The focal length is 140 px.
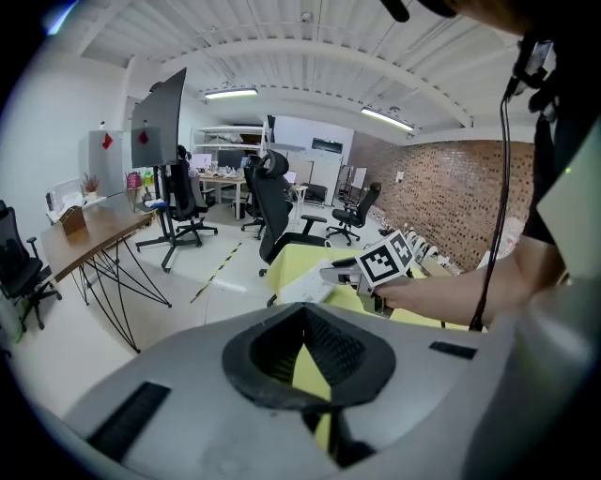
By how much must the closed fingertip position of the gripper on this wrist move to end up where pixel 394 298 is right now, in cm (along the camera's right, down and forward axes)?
(16.8, 7.0, 11.7)

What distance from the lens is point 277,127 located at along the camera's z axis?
16.626ft

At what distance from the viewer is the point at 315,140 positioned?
17.187 ft

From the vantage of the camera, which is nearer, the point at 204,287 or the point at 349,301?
the point at 349,301

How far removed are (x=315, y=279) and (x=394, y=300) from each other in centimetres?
19.9

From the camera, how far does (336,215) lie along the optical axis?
2301mm

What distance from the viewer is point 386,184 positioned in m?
3.94

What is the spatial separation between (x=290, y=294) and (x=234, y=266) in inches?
51.46

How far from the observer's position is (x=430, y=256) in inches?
71.46

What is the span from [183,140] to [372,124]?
454.6cm

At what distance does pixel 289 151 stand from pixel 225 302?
14.768 feet

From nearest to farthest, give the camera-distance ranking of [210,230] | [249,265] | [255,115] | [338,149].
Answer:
[249,265] → [210,230] → [255,115] → [338,149]

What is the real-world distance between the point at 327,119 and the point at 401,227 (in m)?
3.29

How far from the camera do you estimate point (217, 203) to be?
10.085 feet

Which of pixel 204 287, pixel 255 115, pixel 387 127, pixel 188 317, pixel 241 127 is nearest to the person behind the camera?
pixel 188 317

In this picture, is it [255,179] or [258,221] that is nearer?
[255,179]

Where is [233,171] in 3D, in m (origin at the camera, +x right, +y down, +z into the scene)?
(-1.436, -1.318, 2.668)

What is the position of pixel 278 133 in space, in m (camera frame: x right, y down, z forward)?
(-0.981, -4.212, 5.188)

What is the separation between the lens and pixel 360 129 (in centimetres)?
299.3

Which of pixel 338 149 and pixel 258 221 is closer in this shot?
pixel 258 221

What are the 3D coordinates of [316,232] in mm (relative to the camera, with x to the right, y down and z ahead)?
(277, -31, 2580)

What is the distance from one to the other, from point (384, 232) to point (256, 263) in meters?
2.96

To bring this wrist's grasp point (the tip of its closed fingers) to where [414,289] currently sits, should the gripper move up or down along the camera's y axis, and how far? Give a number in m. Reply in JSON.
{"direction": "down", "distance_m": 0.047}

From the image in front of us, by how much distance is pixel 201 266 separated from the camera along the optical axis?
4.199 feet

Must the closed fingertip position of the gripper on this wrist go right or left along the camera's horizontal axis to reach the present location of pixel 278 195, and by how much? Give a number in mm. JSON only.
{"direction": "left", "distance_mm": 183}

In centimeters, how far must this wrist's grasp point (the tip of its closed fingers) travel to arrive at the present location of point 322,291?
25.2

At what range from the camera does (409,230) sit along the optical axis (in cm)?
279.8
